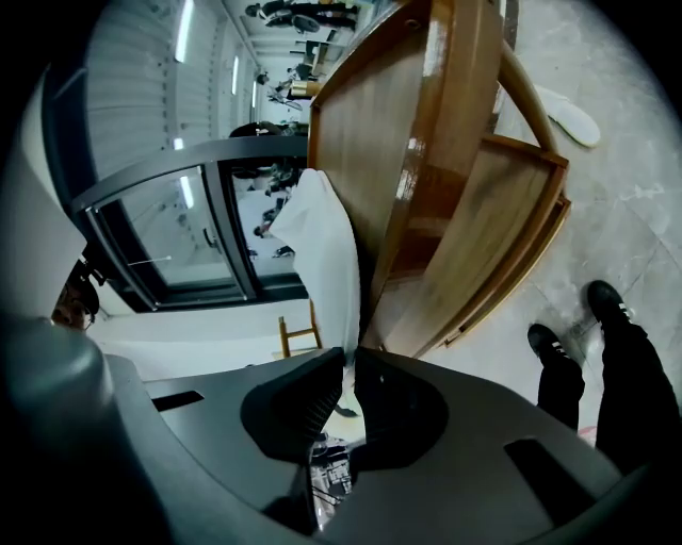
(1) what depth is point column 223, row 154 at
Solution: ~40.7 cm
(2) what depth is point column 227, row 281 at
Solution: ~99.8 cm
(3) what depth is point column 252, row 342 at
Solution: ~87.7 cm
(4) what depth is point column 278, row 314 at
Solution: ~98.6 cm
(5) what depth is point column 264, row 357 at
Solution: ~111.3 cm
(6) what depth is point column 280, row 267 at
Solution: ~124.0 cm
